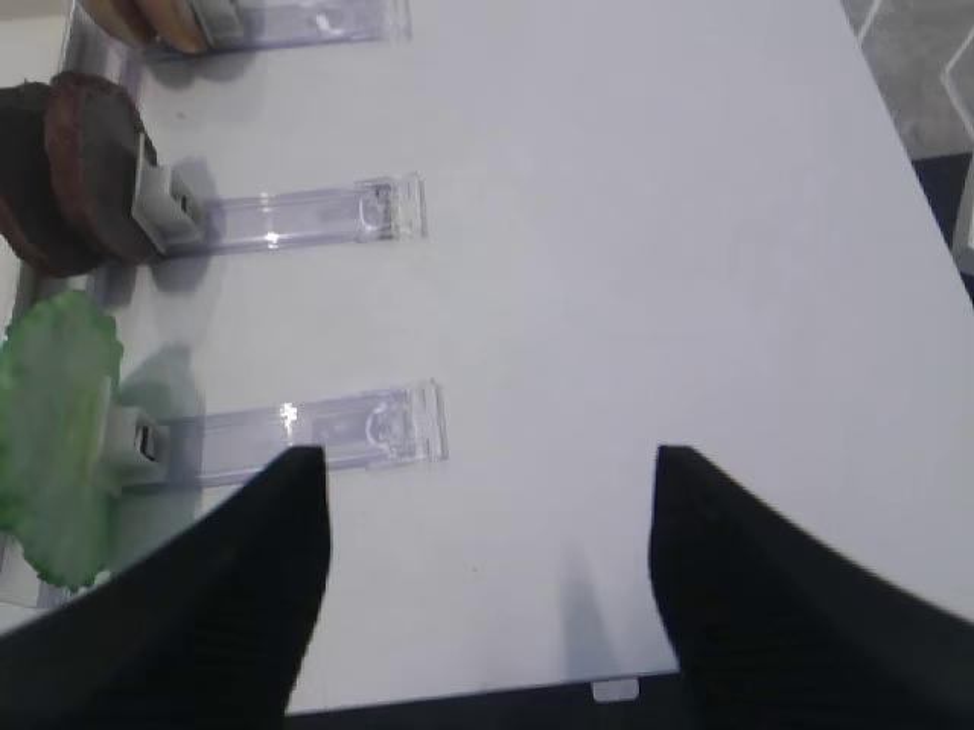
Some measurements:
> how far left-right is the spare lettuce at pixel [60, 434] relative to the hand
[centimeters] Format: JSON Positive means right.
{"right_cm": -15.9}
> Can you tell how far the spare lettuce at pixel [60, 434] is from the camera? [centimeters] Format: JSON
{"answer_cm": 27.8}
